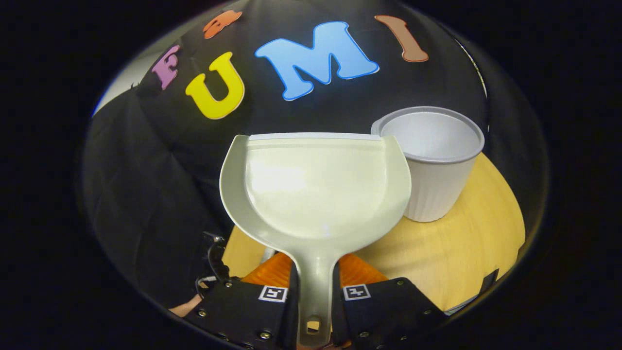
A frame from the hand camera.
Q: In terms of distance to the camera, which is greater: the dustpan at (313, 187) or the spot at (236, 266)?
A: The spot at (236, 266).
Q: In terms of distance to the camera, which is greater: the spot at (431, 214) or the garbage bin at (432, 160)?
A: The spot at (431, 214).
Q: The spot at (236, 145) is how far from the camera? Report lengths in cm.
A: 15.8 cm.
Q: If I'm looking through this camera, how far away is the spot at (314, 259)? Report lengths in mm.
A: 110 mm.
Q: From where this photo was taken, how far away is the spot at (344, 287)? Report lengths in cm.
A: 7.1 cm.
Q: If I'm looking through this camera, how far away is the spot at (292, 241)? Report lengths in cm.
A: 13.6 cm.
